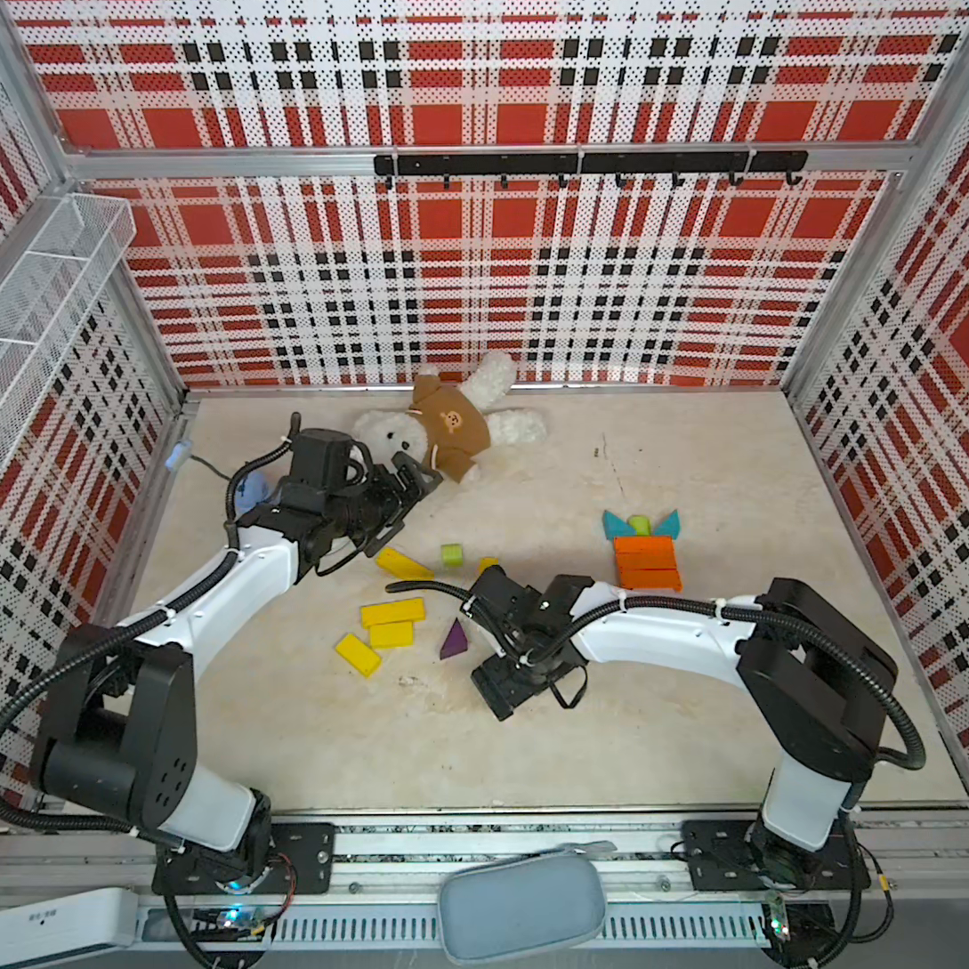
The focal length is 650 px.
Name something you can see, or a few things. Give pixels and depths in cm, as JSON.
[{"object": "teal triangle block", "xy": [614, 528], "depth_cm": 102.5}, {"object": "yellow small block", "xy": [359, 655], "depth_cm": 90.6}, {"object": "yellow short block", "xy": [383, 635], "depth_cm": 91.5}, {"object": "yellow long block", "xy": [401, 611], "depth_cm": 95.0}]
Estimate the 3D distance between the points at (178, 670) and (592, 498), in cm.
77.4
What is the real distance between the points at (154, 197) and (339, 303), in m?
0.322
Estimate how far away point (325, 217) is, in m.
1.004
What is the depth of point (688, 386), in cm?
126.8
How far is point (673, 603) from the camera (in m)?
0.561
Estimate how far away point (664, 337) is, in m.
1.216
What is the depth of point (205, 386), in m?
1.281
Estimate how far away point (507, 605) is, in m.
0.701
